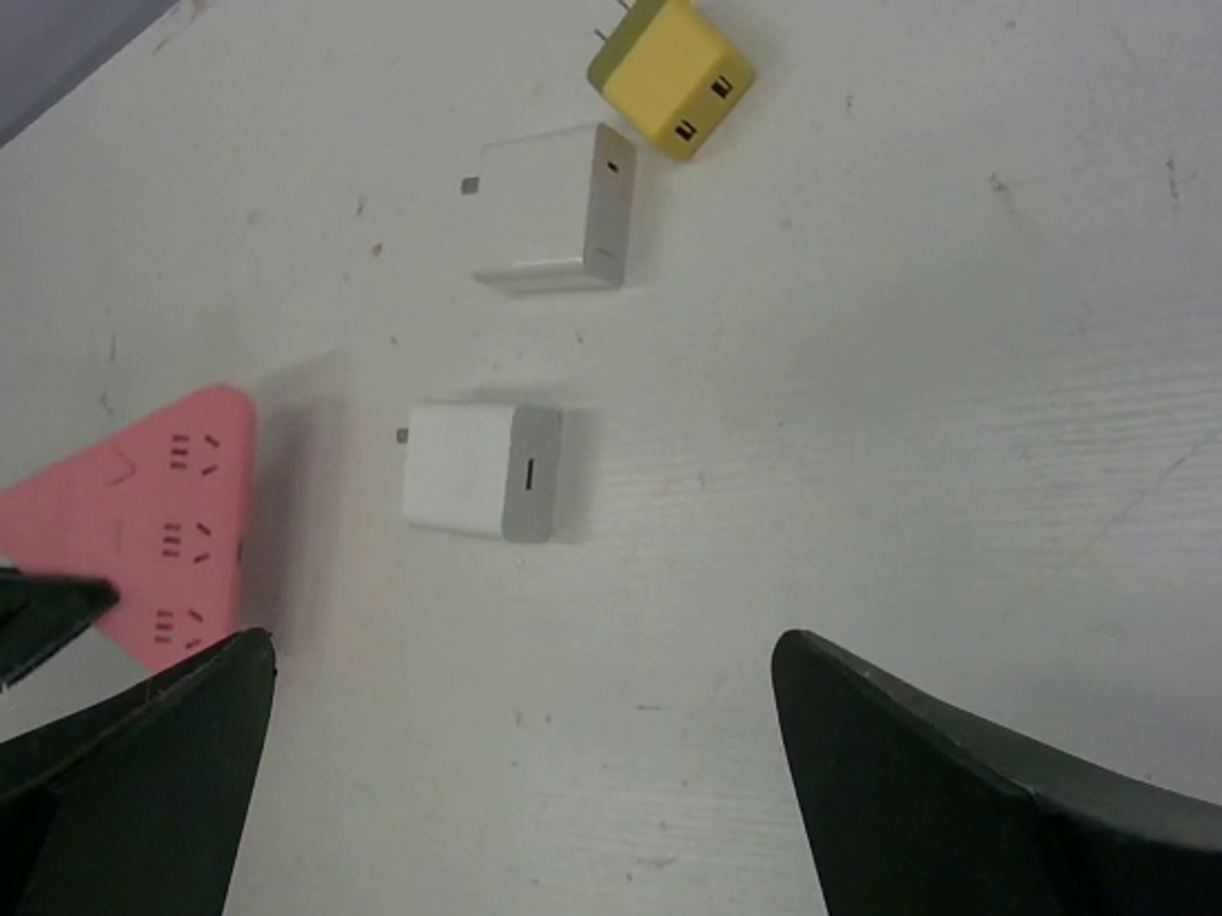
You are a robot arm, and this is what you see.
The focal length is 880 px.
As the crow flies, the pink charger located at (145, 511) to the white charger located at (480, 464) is 170 millimetres.
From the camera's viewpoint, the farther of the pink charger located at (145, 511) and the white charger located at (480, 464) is the pink charger.
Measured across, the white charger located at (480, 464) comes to 62 millimetres.
